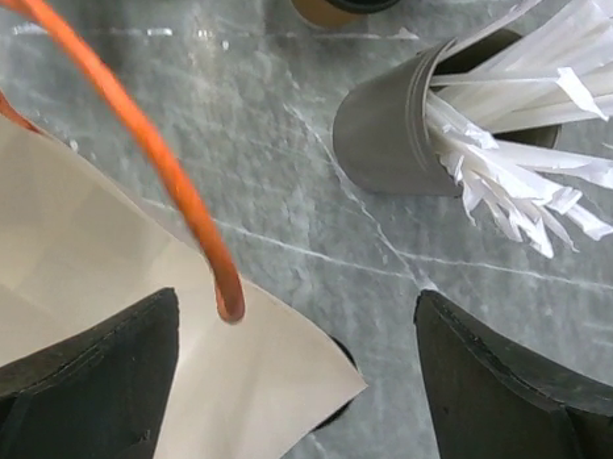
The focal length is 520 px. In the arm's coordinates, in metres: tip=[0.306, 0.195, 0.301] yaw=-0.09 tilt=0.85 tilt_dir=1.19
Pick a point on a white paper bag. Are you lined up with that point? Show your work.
White paper bag: at (17, 247)
Where the gripper would land if lowered vertically: (203, 235)
Offset right in the picture ≈ -0.138 m
Offset up in the picture ≈ -0.006 m
Picture right, in the arm's axes = (cos(yaw), sin(yaw)) = (cos(-0.09), sin(-0.09)) = (0.996, -0.090)
Picture up, in the arm's axes = (-sin(yaw), cos(yaw)) = (0.090, 0.996)
Move = offset right × picture right + offset up × picture up = -0.138 × (0.996, -0.090) + (-0.006) × (0.090, 0.996) = (-0.138, 0.006) m
New position = tip + move = (0.306, 0.195) + (-0.138, 0.006) = (0.168, 0.201) m
Length of the move = √((-0.138)² + 0.006²) = 0.138 m
Lined up (within 0.02 m)? 0.138 ≥ 0.02, so no
